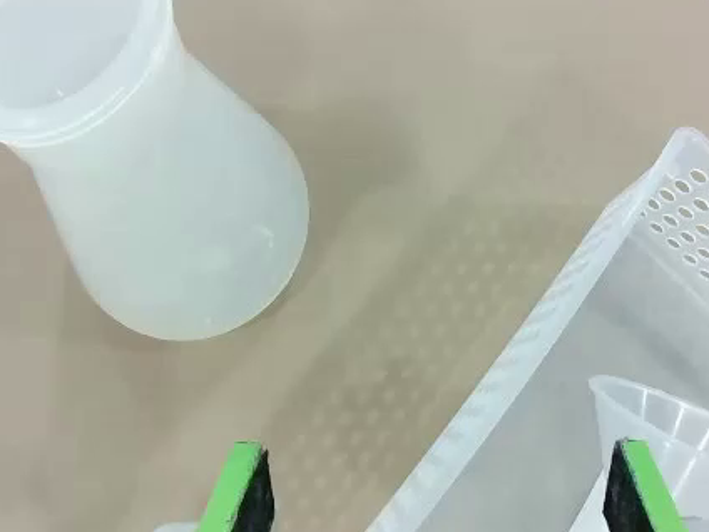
quick check: the surface at x=86, y=399 or the surface at x=233, y=504 closer to cam?
surface at x=233, y=504
Determine whether the flask seen at x=139, y=158 is located at a distance greater than 9 cm from the camera.
Yes.
What depth does the camera see the surface at x=213, y=219 at? (Unit: cm) Round it. Digits only.
18
Which sits closer to the camera, the surface at x=417, y=29 or the surface at x=255, y=492, in this frame?
surface at x=255, y=492
